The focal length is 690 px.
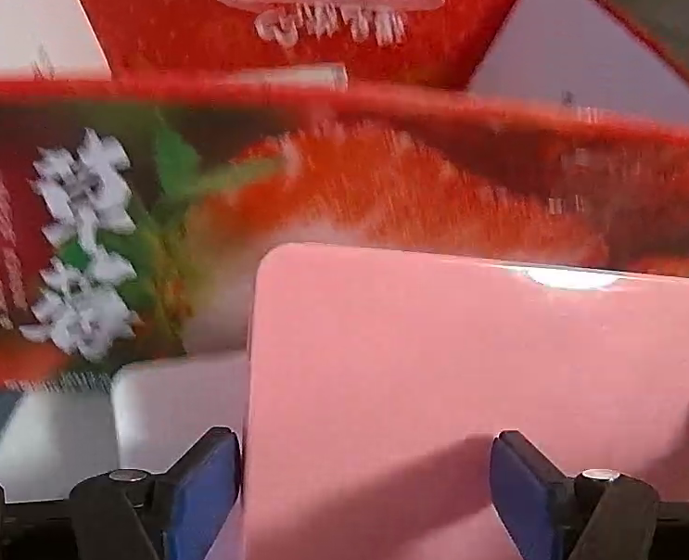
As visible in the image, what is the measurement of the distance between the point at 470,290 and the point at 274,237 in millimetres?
77

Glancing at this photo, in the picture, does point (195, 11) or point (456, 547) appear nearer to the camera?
point (456, 547)

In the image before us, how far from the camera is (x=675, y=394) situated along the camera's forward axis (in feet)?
0.56

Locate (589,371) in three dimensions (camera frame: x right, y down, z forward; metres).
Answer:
(0.060, 0.023, 0.164)

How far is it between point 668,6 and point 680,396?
1088 mm

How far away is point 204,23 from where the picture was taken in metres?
0.38

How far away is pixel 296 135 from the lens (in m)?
0.19

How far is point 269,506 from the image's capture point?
0.485 ft

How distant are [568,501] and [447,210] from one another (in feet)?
0.43

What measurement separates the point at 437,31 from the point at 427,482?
1.072ft

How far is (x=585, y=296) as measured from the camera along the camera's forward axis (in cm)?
16.4

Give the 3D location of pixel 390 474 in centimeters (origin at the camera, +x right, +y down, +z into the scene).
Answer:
(1.0, 4.4, 15.2)

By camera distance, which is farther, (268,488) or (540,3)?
(540,3)

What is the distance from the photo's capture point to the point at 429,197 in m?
0.21

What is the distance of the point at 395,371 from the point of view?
6.05 inches

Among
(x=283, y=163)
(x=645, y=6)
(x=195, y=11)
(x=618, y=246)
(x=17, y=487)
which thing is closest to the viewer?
(x=283, y=163)

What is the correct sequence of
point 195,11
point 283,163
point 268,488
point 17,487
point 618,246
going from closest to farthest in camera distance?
point 268,488 → point 283,163 → point 17,487 → point 618,246 → point 195,11

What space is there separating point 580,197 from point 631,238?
3.6 centimetres

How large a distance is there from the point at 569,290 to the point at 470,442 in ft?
0.14

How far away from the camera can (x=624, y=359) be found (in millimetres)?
166

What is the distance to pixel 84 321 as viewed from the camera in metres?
0.22

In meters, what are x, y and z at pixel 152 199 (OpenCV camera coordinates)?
(-0.055, -0.023, 0.195)

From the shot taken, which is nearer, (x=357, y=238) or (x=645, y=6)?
(x=357, y=238)
